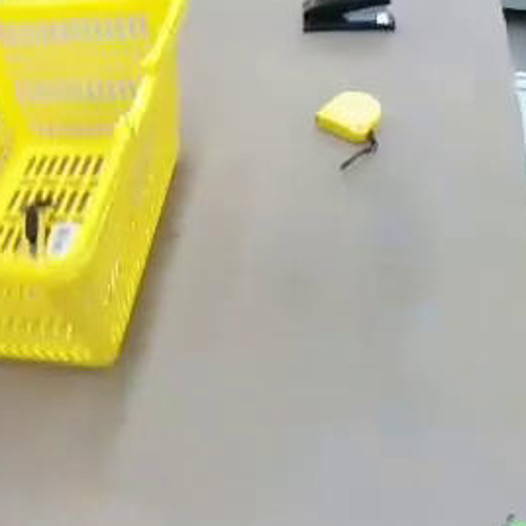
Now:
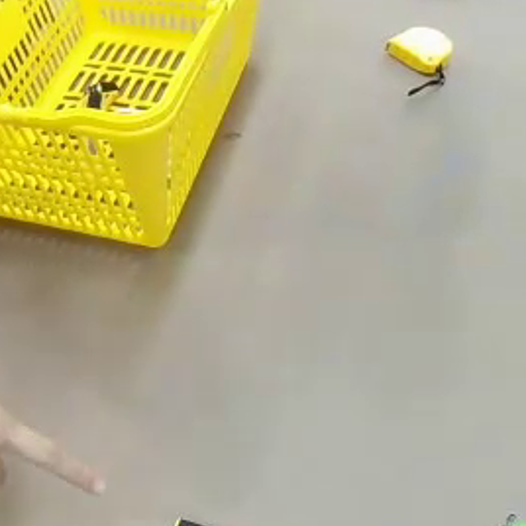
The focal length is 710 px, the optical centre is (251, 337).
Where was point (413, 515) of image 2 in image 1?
out of view
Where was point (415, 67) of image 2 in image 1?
[345, 137]
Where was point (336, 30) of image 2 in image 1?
[264, 107]
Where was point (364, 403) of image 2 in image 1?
[327, 497]
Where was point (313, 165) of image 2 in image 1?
[253, 257]
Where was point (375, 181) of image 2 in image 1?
[317, 264]
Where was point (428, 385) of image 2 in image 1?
[390, 469]
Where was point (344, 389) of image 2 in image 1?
[306, 485]
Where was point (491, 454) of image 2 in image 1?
out of view
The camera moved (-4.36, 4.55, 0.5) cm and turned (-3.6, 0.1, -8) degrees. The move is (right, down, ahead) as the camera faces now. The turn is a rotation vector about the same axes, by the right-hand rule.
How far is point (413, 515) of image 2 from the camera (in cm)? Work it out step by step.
In image 1: out of view, so can't triangulate
Depth ≈ 49.4 cm
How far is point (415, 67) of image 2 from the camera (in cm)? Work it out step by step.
In image 1: (345, 137)
Lens distortion: too large to triangulate
Depth ≈ 71.5 cm
